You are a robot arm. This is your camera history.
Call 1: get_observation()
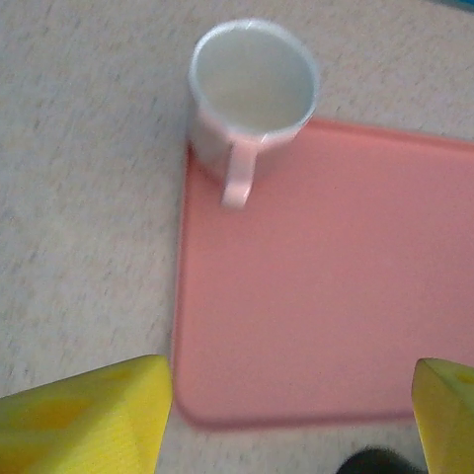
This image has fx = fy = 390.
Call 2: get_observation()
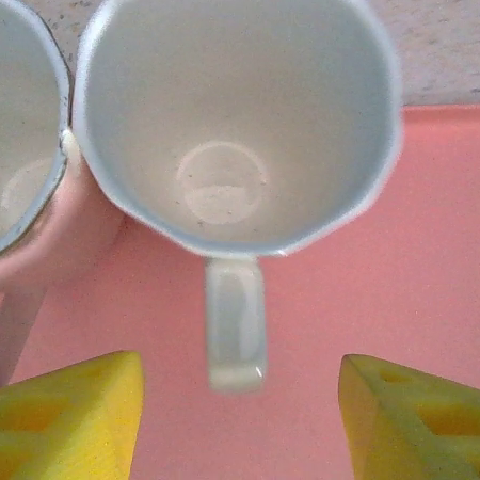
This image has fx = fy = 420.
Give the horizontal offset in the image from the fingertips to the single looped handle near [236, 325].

Left: 1 mm

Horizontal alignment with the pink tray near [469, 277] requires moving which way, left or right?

Right

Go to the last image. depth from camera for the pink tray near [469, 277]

213 mm

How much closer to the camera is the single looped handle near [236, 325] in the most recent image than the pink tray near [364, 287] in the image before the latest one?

240 mm

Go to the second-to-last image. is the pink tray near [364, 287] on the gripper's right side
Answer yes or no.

Yes

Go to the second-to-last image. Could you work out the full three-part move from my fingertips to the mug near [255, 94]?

Left: 26 mm, then up: 40 mm, then forward: 210 mm

